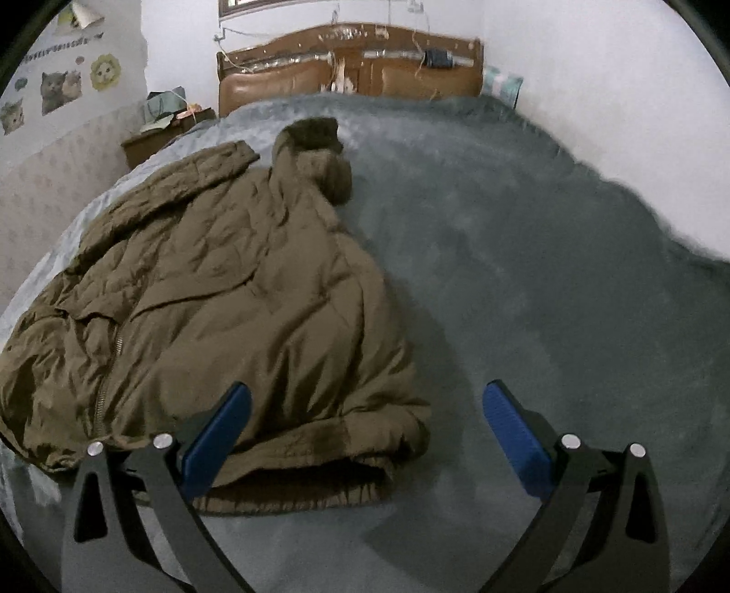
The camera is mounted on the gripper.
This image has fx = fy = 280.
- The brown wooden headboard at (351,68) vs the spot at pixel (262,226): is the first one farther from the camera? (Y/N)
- Y
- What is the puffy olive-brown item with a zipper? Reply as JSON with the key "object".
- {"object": "jacket"}
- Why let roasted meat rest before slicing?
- Resting helps the meat hold on to its juices when it is cut.
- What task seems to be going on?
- Folding or handling clothing
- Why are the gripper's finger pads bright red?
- The gripper's finger pads are blue, not red.
